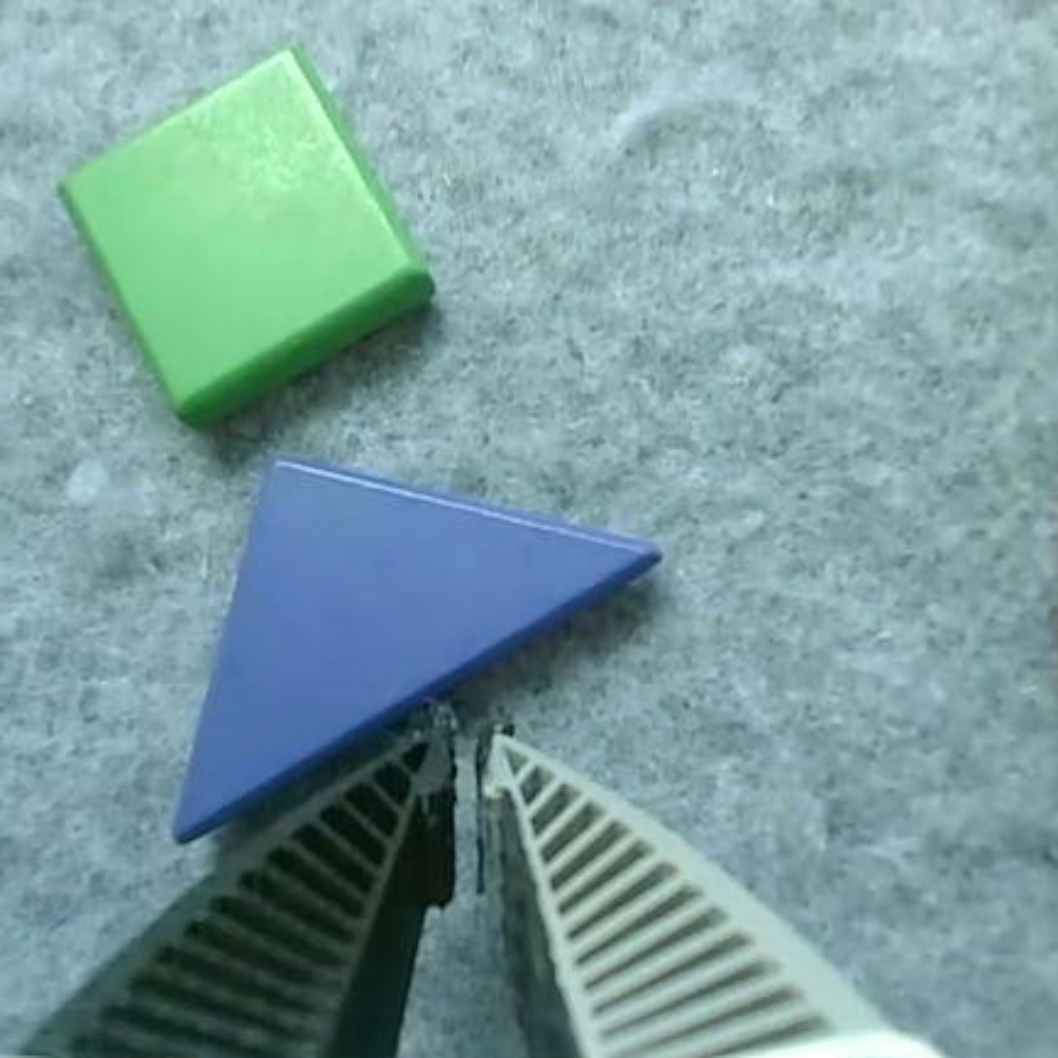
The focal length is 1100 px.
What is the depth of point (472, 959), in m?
0.131
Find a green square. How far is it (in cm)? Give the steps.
Pixel: (252, 245)
Edge pixels: (174, 115), (316, 363)
Size in the image = √((316 - 174)² + (363 - 115)²) = 286 px
Actual size ≈ 3.6 cm
Depth = focal length × actual size / size in the image = 1100 × 3.6 / 286 = 13.8 cm
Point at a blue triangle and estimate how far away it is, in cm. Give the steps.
Pixel: (382, 587)
Edge pixels: (278, 462), (419, 699)
Size in the image = √((419 - 278)² + (699 - 462)²) = 276 px
Actual size ≈ 3.3 cm
Depth = focal length × actual size / size in the image = 1100 × 3.3 / 276 = 13.2 cm
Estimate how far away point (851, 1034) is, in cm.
8.0
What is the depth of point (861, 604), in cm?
13.2
